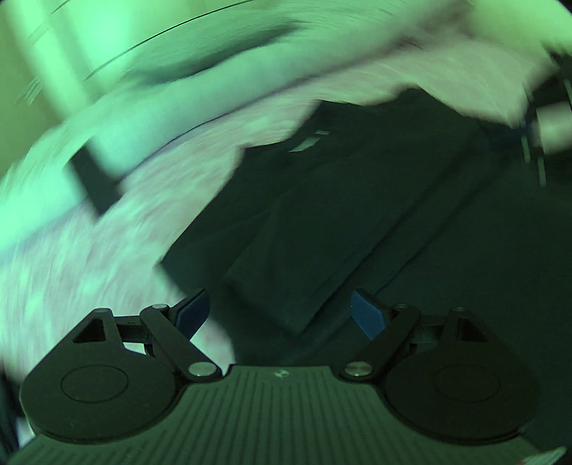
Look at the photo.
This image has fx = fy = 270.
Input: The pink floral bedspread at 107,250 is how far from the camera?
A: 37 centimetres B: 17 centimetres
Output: A
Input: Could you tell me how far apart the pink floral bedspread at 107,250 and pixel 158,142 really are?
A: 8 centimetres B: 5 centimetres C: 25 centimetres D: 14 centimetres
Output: C
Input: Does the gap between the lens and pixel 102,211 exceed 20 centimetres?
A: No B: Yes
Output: B
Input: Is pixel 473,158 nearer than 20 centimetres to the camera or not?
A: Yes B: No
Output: B
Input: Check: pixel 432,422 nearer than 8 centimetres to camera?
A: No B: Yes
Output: B
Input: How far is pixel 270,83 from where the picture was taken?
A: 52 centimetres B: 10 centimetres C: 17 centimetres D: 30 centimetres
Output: A
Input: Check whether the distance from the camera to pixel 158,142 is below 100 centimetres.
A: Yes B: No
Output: A
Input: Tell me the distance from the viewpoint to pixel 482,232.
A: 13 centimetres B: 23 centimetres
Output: B
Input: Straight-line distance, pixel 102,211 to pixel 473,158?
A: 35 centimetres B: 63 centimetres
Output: B
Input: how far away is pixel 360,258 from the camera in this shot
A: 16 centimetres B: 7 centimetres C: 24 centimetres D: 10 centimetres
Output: C
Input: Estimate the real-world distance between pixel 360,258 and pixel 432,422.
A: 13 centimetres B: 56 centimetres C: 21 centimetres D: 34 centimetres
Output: C
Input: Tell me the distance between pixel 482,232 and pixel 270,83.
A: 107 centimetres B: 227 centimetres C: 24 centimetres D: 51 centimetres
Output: D
